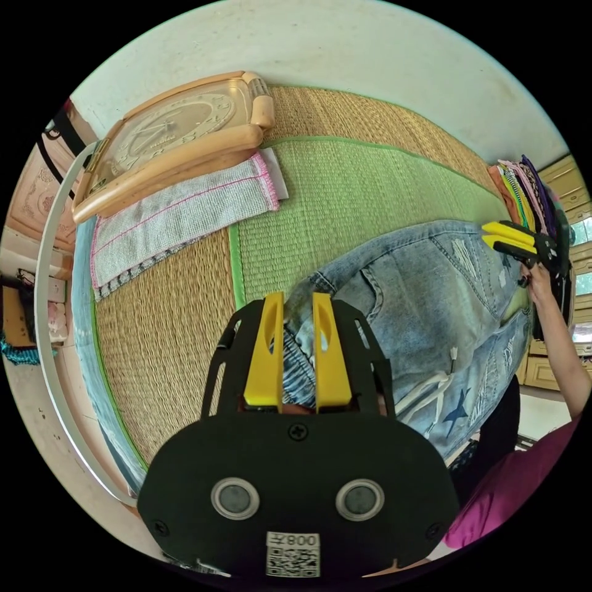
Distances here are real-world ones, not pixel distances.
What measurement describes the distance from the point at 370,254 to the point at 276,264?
0.174m

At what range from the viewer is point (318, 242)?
11.92 inches

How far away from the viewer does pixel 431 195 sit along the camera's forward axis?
1.168ft

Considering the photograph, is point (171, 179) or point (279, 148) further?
point (279, 148)

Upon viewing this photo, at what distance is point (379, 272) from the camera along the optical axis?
0.298m

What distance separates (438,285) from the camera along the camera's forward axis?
0.324m

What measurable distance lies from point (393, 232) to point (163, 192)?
0.486 meters

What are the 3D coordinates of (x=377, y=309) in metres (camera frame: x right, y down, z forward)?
(0.136, 0.014, 0.285)

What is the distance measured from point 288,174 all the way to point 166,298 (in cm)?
33.6

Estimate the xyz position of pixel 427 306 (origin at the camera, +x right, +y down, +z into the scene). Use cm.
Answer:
(27.9, 1.0, 31.6)

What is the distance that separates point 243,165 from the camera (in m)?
0.263

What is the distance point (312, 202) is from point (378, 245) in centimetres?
15.2

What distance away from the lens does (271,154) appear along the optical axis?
28.6 cm

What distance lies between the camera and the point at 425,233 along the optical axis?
326 millimetres

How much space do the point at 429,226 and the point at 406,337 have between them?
0.905 ft

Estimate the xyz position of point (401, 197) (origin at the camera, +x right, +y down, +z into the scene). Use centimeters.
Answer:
(25.1, -25.6, 33.9)

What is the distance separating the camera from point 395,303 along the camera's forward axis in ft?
0.962

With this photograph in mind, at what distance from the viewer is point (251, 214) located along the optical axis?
0.855 feet

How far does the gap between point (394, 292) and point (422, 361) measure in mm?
154

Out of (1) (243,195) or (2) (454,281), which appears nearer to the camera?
(1) (243,195)
